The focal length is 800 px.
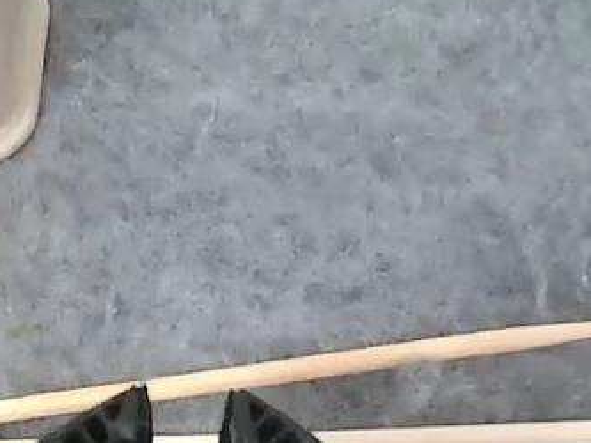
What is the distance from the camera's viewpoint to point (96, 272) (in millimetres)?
203

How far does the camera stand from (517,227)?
0.210 metres

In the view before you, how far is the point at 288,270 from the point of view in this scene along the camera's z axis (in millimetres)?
204

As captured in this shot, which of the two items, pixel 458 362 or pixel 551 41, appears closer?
pixel 458 362

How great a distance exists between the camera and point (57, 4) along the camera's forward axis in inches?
9.75

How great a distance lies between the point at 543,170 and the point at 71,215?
0.409 ft

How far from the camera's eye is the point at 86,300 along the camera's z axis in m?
0.198

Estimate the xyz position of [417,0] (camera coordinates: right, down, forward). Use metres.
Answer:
(0.035, -0.065, 0.249)

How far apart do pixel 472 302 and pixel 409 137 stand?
50 mm

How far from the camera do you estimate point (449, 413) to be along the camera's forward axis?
0.610 ft

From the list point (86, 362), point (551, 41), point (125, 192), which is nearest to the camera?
point (86, 362)

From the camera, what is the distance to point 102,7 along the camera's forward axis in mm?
247

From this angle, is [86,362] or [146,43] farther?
[146,43]

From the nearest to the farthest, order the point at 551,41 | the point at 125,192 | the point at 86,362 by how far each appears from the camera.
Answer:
the point at 86,362, the point at 125,192, the point at 551,41

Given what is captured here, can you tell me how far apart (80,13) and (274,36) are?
60 millimetres

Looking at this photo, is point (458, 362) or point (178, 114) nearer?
point (458, 362)

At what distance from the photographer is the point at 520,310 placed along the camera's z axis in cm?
19.9

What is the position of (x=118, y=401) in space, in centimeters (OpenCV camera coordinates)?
(-2.8, 2.8, 12.3)

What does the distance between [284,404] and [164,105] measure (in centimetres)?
9.4

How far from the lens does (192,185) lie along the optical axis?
21.6 centimetres

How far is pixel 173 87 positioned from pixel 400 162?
0.068m

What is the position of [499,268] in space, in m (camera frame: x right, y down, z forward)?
(0.050, 0.012, 0.205)
